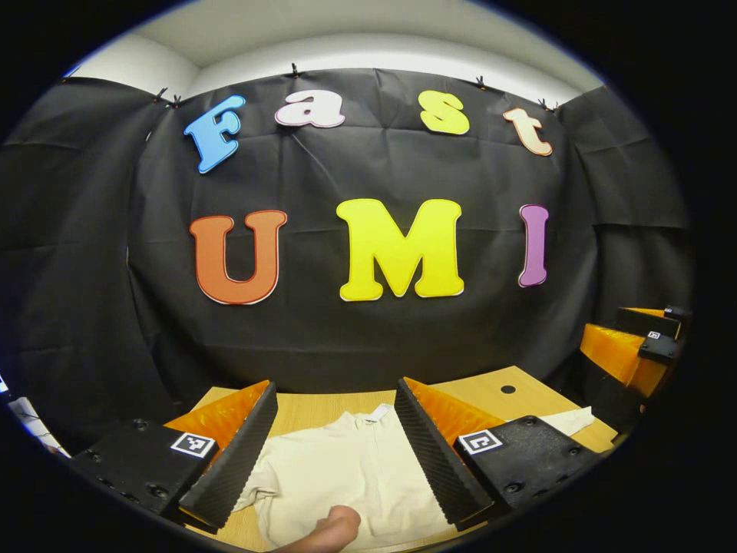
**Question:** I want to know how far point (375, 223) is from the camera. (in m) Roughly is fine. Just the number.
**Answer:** 0.60

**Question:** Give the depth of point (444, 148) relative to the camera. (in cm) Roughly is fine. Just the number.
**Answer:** 63

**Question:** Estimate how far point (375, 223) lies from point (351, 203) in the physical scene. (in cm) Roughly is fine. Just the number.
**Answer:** 8

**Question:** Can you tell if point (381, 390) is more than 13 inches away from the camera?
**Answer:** yes

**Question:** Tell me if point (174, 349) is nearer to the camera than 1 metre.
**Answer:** yes

